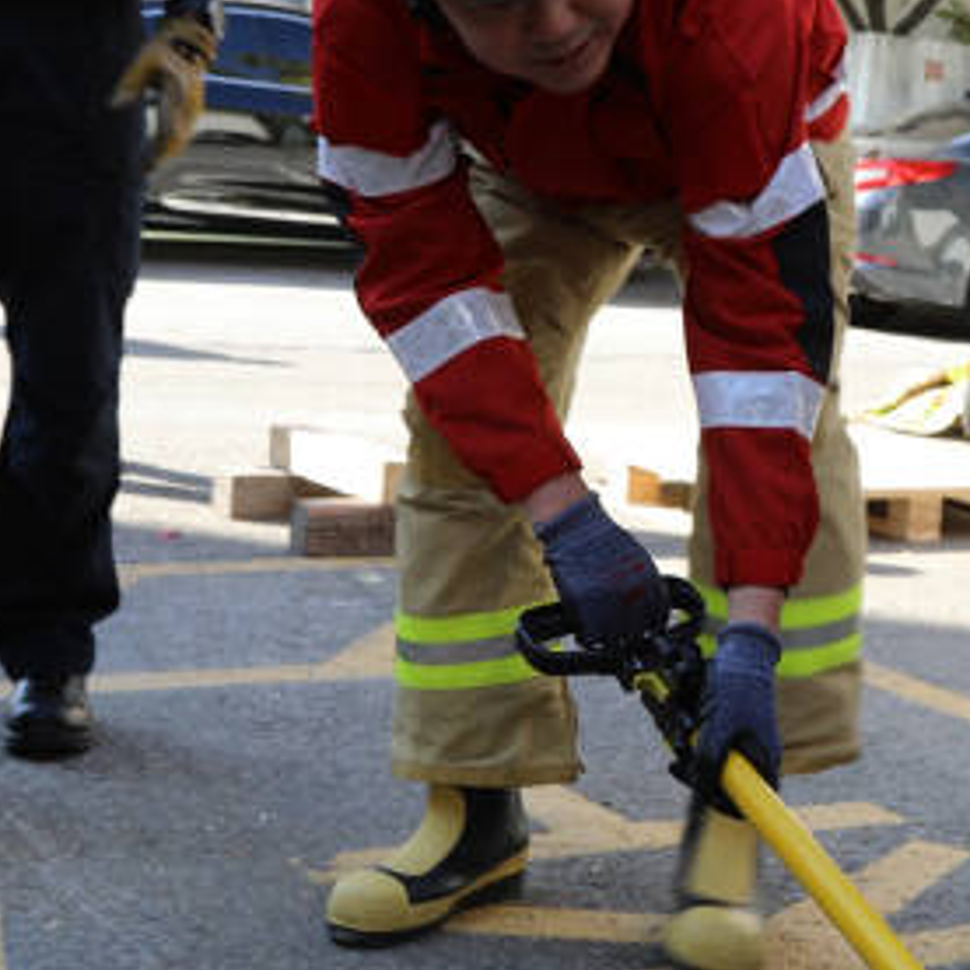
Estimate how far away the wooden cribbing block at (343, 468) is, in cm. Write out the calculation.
Opposite edges: (266, 452), (403, 471)
Real span ≈ 34.8 cm
Span in pixels = √((403 − 266)² + (471 − 452)²) = 138 px
Focal length ≈ 2430 px
Depth = focal length × real span ÷ span in pixels = 2430 × 34.8 ÷ 138 = 612.8 cm
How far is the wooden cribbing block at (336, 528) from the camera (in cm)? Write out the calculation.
Opposite edges: (289, 528), (395, 528)
Real span ≈ 25.8 cm
Span in pixels = 395 − 289 = 106 px
Depth = focal length × real span ÷ span in pixels = 2430 × 25.8 ÷ 106 = 591.5 cm
